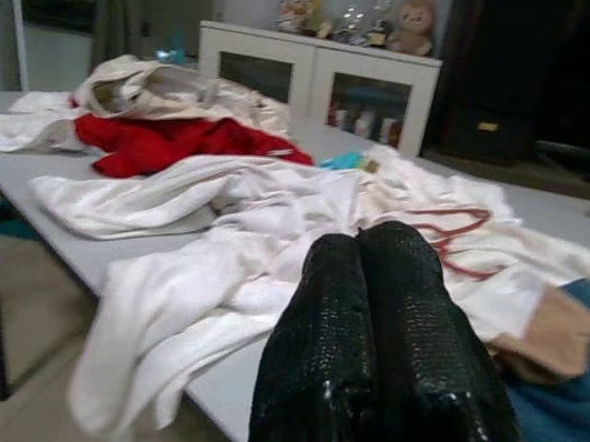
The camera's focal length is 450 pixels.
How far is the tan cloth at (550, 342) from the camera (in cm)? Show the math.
Physical size ≈ 5.0 cm
Edges: (530, 322), (581, 374)
Apparent size = √((581 - 530)² + (374 - 322)²) = 73 px
Depth = focal length × physical size / apparent size = 450 × 5.0 / 73 = 30.8 cm
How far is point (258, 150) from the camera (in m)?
0.658
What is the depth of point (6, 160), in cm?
58.9
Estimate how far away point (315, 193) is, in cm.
49.4
